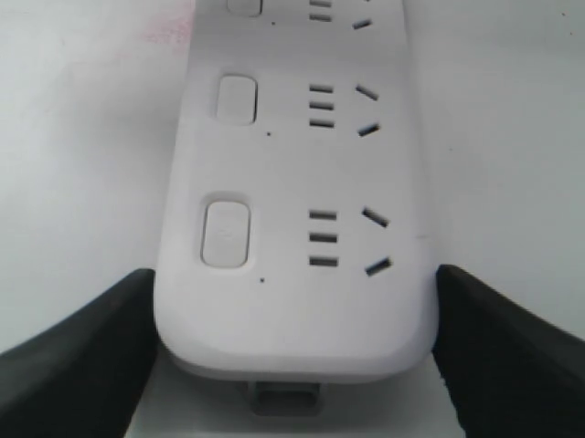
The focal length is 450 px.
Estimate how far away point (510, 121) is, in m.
0.18
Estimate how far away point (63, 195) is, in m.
0.14
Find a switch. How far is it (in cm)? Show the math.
Position in the image: (226, 236)
Endpoints: (223, 267), (228, 202)
Size in pixels = √((228 − 223)² + (267 − 202)²) = 65 px
Real size ≈ 1.6 cm
Distance from the camera = focal length × real size / size in pixels = 450 × 1.6 / 65 = 11.1 cm
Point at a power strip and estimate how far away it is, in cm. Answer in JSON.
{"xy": [297, 265], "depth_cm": 10.3}
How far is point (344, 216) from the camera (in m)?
0.11
